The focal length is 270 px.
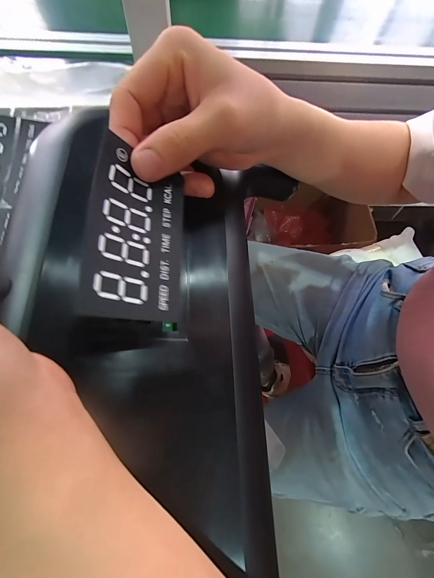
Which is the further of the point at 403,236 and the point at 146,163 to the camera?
the point at 403,236

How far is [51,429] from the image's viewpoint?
8.1 centimetres

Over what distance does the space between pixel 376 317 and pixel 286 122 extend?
27.2 centimetres

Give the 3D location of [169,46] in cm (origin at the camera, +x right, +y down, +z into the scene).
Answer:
(-2.5, -12.6, 13.7)

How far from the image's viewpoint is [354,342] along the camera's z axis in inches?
14.61

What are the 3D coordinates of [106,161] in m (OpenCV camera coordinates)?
(-0.056, -0.064, 0.133)

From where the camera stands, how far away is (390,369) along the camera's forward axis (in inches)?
11.46

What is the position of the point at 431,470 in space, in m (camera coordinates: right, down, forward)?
(0.228, 0.193, 0.281)

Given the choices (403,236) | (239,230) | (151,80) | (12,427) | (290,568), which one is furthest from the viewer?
(290,568)

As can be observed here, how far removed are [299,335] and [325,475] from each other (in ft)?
0.666

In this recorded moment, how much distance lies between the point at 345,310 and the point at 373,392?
132mm

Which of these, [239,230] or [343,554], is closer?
[239,230]

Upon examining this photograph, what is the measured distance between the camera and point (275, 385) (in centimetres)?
67.6

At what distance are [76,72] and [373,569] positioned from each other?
4.706 feet

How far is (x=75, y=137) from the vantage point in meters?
0.179

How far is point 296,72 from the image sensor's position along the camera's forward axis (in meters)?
0.347

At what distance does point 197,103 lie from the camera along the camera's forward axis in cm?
15.2

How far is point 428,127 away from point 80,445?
0.362 m

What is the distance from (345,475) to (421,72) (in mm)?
551

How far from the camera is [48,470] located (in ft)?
0.253

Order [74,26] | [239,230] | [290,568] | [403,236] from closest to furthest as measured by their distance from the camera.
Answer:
[239,230]
[403,236]
[290,568]
[74,26]

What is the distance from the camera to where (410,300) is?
0.996 feet

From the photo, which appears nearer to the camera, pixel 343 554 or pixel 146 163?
pixel 146 163
